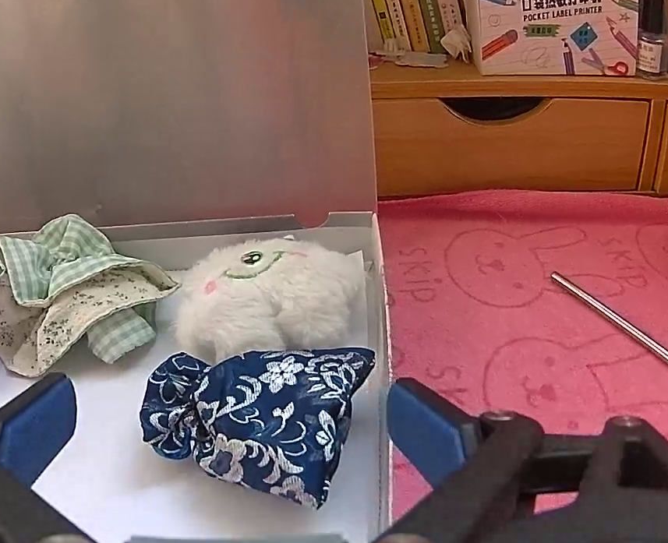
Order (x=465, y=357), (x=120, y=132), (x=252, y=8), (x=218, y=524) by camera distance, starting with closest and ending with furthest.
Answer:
(x=218, y=524)
(x=465, y=357)
(x=252, y=8)
(x=120, y=132)

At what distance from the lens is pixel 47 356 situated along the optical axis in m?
0.272

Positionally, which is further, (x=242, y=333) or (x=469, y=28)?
(x=469, y=28)

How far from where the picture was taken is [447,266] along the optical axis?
0.348 m

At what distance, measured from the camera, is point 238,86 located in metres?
0.341

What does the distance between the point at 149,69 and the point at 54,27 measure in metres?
0.078

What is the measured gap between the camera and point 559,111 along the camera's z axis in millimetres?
362

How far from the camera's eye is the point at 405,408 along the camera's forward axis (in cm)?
12.2

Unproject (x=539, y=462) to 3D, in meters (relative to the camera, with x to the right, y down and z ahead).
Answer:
(0.034, 0.031, 0.087)

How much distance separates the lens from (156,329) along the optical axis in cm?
30.8

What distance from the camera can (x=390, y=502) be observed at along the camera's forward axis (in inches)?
7.24

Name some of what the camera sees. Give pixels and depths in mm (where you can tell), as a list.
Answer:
- shallow metal box (382, 371)
- green checked cloth (68, 294): 279 mm
- white plush (271, 294): 278 mm
- blue flowered pouch (259, 410): 214 mm

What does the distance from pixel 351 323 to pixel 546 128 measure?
19.9cm

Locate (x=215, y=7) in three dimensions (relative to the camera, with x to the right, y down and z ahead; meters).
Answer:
(-0.069, -0.163, 0.326)

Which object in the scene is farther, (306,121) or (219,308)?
(306,121)

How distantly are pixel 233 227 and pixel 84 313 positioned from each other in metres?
0.106

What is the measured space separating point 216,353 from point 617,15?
0.329 meters

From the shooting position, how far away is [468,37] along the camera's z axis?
15.17 inches
